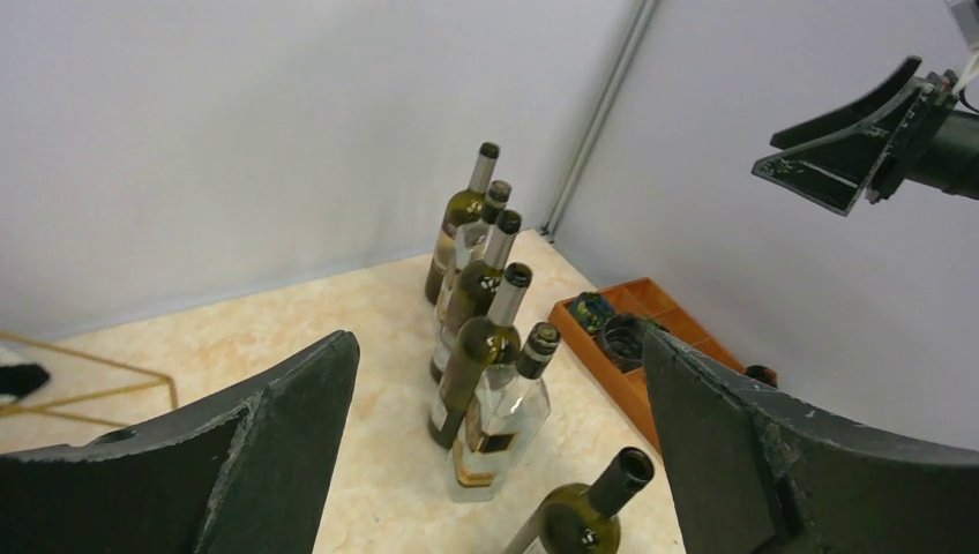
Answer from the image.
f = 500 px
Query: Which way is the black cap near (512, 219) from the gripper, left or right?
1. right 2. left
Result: 1.
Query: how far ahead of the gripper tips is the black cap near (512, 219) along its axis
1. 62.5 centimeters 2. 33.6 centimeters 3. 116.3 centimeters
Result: 2.
